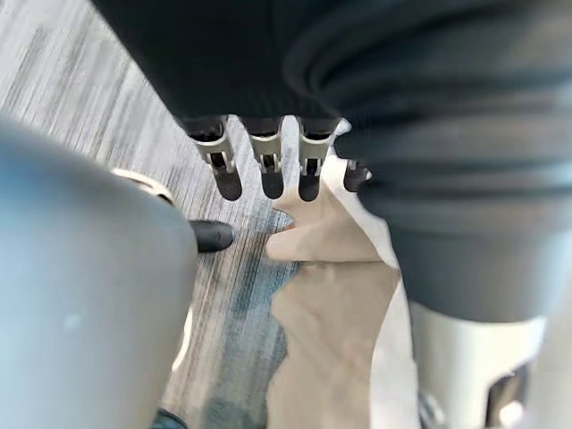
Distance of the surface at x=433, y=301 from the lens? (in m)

About 0.065 m.

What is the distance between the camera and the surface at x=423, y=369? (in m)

About 0.072 m.

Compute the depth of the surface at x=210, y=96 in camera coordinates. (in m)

About 0.081 m.

